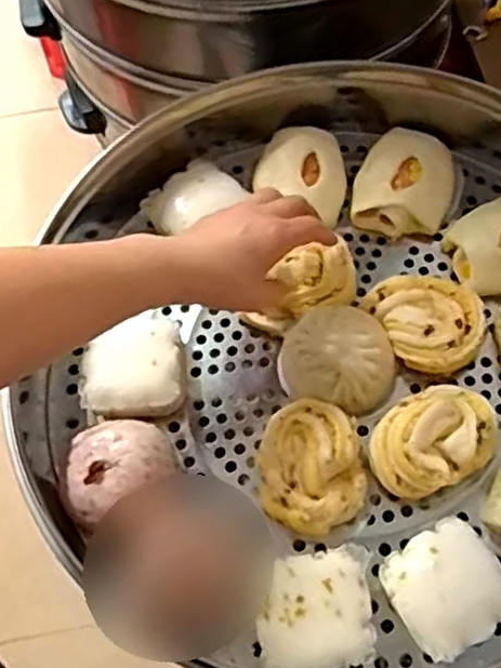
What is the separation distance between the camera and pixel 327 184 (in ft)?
2.197

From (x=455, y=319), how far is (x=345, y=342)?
0.330 ft

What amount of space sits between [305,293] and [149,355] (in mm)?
138

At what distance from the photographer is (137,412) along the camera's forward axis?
23.97 inches

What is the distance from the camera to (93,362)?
0.602m

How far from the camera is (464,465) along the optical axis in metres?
0.543

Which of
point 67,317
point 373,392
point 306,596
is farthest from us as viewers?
point 373,392

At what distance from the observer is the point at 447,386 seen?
0.575 meters

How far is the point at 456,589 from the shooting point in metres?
0.486

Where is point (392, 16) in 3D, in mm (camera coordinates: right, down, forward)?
(155, -345, 777)

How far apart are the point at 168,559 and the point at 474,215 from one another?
1.311 ft

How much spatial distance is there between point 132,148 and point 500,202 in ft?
1.099

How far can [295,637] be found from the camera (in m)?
0.486

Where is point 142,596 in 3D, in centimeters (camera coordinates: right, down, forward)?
(-8.1, 20.0, 55.5)

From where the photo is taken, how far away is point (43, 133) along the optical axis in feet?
6.102

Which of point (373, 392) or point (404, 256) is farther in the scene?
point (404, 256)

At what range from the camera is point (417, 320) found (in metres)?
0.587

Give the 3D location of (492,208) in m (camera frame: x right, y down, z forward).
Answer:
(0.221, -0.115, 0.639)

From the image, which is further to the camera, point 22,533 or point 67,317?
point 22,533

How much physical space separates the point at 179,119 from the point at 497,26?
0.539 m

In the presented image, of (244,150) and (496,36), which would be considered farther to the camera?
(496,36)

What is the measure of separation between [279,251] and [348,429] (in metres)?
0.148

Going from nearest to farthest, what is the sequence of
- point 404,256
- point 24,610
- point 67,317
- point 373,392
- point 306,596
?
point 67,317
point 306,596
point 373,392
point 404,256
point 24,610
